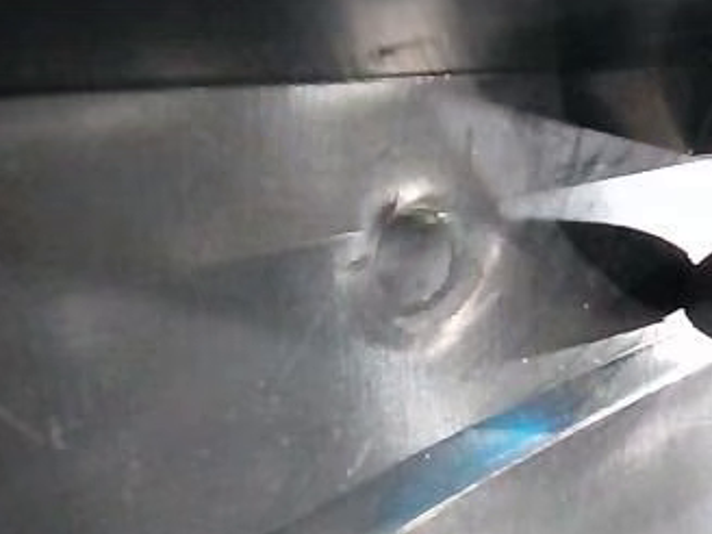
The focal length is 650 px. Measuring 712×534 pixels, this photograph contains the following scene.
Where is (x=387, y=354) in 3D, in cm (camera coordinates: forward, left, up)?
(8.5, -0.4, -1.1)

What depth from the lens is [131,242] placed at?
0.076 meters

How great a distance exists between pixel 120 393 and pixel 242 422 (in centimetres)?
1.4

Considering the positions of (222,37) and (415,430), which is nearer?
(222,37)

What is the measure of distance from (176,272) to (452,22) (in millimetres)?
41

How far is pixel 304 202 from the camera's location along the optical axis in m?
0.080

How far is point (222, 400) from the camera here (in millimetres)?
82

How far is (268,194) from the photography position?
0.079m

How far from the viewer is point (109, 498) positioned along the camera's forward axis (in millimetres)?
81

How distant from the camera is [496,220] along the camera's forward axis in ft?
0.272

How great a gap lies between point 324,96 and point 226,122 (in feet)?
0.036

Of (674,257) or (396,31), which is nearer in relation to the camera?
(396,31)

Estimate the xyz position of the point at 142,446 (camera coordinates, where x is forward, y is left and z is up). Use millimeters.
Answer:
(81, 24, -21)

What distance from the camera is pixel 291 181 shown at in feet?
0.260

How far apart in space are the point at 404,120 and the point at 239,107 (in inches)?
0.72

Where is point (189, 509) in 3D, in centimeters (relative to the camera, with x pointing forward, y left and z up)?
(8.4, 1.9, -2.9)

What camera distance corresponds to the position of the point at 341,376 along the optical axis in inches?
3.33

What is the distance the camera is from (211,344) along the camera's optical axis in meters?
0.081

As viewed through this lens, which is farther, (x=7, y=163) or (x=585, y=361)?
(x=585, y=361)

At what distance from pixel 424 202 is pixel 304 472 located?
38 millimetres
